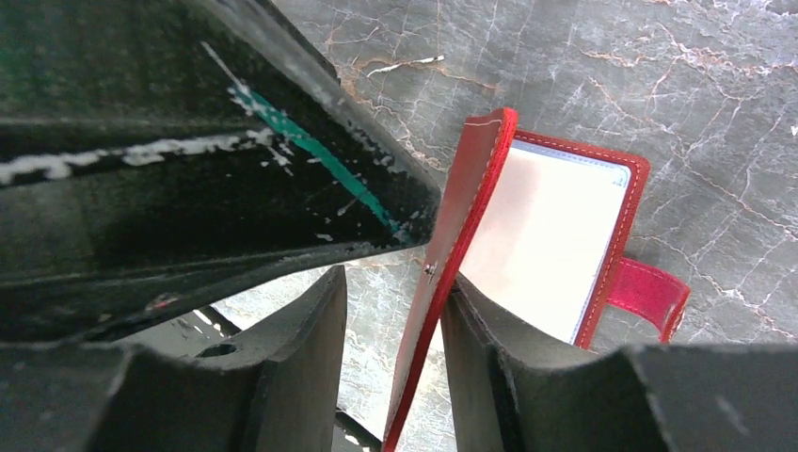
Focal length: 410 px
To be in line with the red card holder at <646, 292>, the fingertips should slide 10.6 cm to the right.
